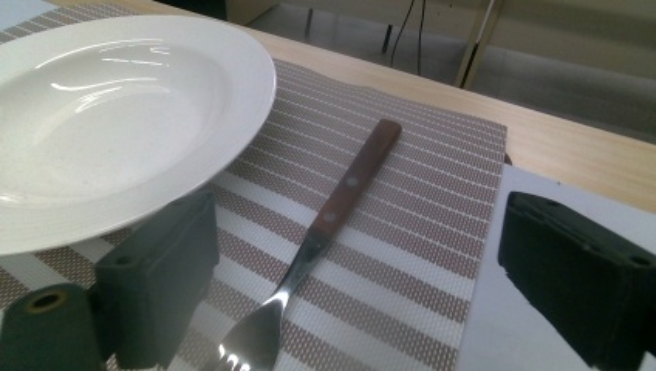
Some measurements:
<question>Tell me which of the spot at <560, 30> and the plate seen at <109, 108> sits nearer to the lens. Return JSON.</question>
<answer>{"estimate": "plate seen at <109, 108>"}</answer>
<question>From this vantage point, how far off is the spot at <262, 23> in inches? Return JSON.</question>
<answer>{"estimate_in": 66.6}</answer>
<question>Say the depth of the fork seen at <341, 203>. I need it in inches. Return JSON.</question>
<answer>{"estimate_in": 6.9}</answer>
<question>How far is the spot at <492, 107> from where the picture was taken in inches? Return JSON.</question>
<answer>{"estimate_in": 11.0}</answer>
